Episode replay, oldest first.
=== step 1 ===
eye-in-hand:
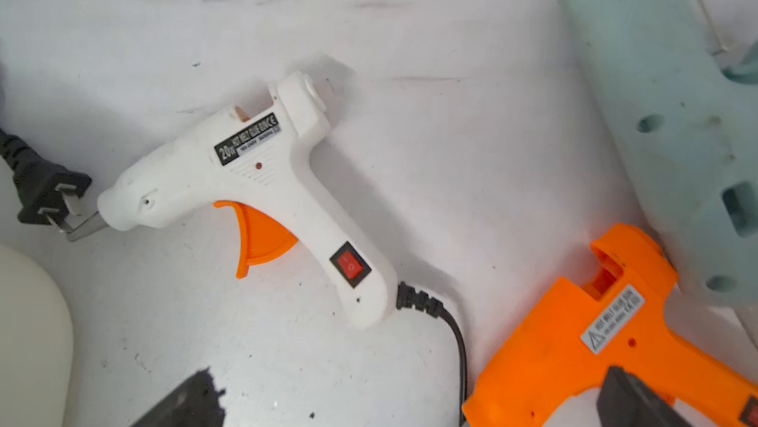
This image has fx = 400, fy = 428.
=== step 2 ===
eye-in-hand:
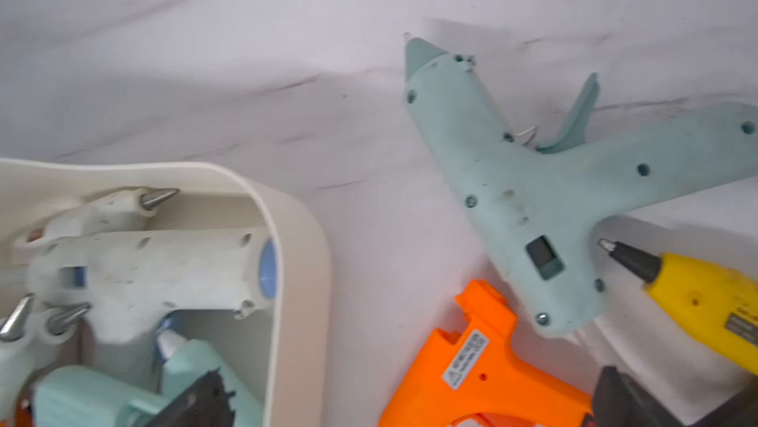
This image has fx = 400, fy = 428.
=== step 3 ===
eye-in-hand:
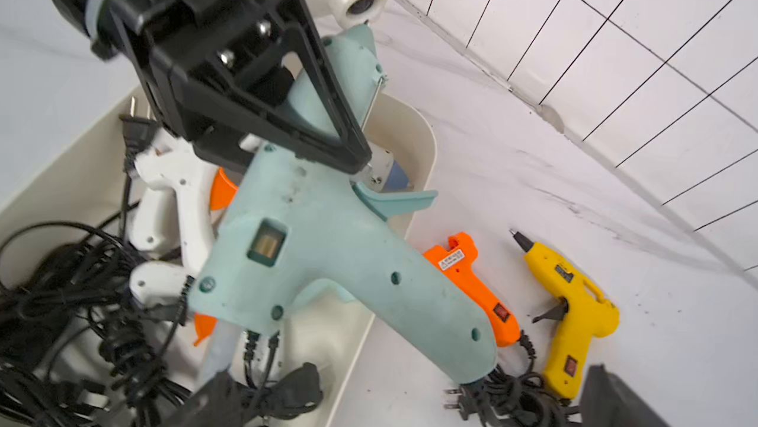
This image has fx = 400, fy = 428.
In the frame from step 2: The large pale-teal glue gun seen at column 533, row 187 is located 0.12 metres from the end effector's fingertips.
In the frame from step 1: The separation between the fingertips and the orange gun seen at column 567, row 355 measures 0.09 metres.
